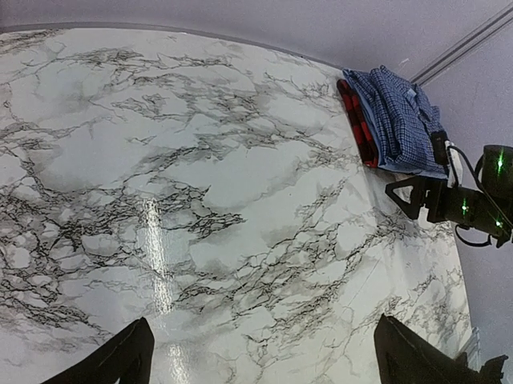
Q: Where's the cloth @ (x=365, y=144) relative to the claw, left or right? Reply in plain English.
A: Relative to the end effector, the cloth @ (x=365, y=144) falls on the right.
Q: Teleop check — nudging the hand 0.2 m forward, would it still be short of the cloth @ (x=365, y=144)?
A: yes
